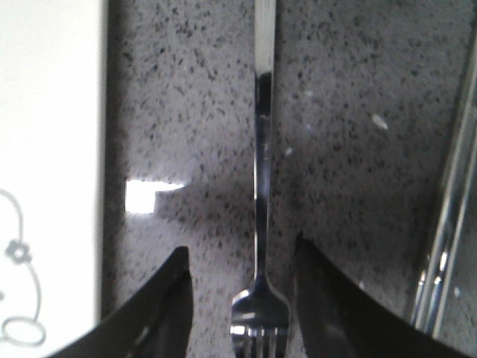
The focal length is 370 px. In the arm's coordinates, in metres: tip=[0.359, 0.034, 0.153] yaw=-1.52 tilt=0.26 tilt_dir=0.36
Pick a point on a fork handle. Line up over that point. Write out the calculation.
Fork handle: at (262, 189)
Where the gripper would land: (251, 237)
Gap right in the picture ≈ 0.005 m
Gap up in the picture ≈ 0.020 m
Picture right, in the arm's axes = (cos(yaw), sin(yaw)) = (cos(-1.52), sin(-1.52)) = (0.051, -0.999)
Picture up, in the arm's axes = (-sin(yaw), cos(yaw)) = (0.999, 0.051)
Move = gap right · picture right + gap up · picture up = 0.005 · (0.051, -0.999) + 0.020 · (0.999, 0.051) = (0.020, -0.004) m
New position = tip + move = (0.359, 0.034) + (0.020, -0.004) = (0.379, 0.030) m
Distance to move = √(0.020² + (-0.004)²) = 0.02040 m
Lined up already (within 0.02 m)? 0.02040 ≥ 0.02, so no
